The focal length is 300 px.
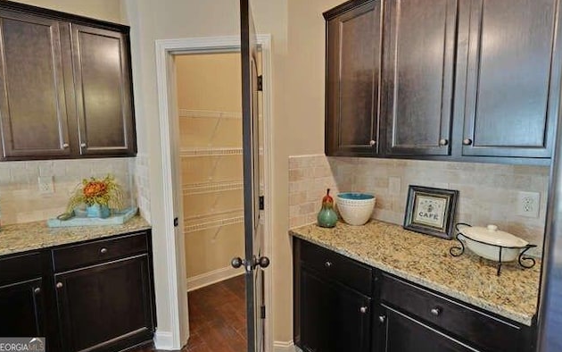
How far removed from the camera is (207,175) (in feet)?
10.2

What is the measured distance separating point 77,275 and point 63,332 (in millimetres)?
365

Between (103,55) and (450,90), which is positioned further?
(103,55)

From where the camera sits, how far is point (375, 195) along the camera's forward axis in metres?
2.18

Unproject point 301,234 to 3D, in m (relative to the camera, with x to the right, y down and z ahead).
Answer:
(0.13, 0.37, 1.94)

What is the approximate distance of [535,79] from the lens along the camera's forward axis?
47.3 inches

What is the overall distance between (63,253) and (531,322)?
2.36 m

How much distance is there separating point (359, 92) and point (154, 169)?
1451 mm

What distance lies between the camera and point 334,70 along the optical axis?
2004mm

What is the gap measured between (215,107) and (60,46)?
1369 mm

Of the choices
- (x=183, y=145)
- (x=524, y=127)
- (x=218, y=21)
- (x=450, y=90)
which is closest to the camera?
(x=524, y=127)

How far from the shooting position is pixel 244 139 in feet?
4.06

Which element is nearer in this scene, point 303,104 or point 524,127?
point 524,127

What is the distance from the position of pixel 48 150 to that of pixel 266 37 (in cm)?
161

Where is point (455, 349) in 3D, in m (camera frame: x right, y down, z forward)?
(0.71, 0.71, 1.25)

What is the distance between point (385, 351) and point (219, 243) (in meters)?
2.14

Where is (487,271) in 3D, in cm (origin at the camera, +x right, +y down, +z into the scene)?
(91, 42, 134)

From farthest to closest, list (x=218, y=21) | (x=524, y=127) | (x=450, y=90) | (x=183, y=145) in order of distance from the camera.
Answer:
(x=183, y=145)
(x=218, y=21)
(x=450, y=90)
(x=524, y=127)

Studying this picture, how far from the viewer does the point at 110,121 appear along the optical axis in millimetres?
2200

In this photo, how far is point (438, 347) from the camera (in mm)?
1301

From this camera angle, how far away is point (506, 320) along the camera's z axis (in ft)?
3.59

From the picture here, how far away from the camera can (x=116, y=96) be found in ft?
7.21
